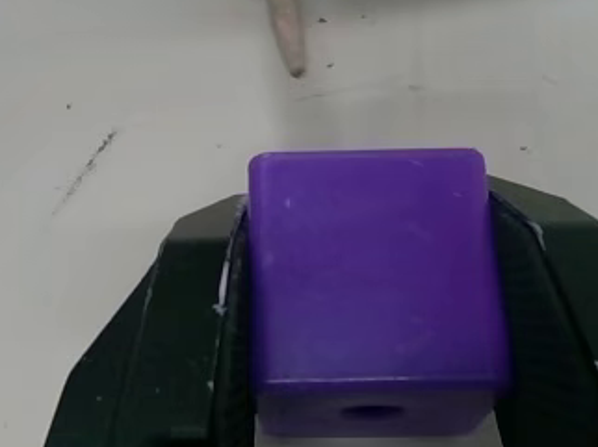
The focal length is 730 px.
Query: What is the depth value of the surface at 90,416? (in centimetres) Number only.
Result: 6.2
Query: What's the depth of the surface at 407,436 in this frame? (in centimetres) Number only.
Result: 9.7
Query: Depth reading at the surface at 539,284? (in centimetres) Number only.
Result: 7.3
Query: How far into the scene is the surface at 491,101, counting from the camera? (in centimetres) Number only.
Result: 12.2
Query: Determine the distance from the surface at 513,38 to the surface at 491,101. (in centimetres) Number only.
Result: 1.5
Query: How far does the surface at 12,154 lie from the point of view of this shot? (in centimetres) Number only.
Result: 12.0
